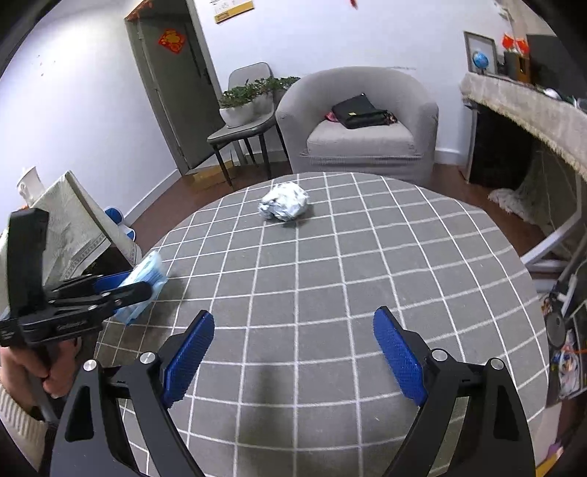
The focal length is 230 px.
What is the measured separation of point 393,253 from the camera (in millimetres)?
198

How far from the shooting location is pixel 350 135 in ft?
2.98

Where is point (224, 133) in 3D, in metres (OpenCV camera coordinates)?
(-0.425, -0.652, 1.250)

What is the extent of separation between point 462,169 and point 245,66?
1.66 metres

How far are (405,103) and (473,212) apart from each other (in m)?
0.95

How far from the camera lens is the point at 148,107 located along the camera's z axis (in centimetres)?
163.5

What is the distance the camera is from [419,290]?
163 mm

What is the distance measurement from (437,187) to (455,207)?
113.7cm

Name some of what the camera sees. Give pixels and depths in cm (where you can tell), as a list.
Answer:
- grey armchair [360,139]: 88.0 cm
- black bag [358,111]: 100.8 cm
- crumpled white paper ball [284,202]: 24.5 cm
- cloth-draped table [69,220]
- planter [246,106]: 119.5 cm

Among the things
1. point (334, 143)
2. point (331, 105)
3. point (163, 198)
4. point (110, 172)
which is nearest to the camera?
point (334, 143)

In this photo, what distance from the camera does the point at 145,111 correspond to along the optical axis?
161.8 cm

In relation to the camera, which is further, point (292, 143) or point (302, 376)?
point (292, 143)

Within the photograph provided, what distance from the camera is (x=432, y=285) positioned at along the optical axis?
163 millimetres

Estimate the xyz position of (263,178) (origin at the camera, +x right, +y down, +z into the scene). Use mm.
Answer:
(-213, -434, 1583)

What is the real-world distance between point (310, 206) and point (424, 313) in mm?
184

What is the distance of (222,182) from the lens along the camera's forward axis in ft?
5.65

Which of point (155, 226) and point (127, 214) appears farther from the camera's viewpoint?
point (127, 214)

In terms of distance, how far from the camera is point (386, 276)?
181 mm
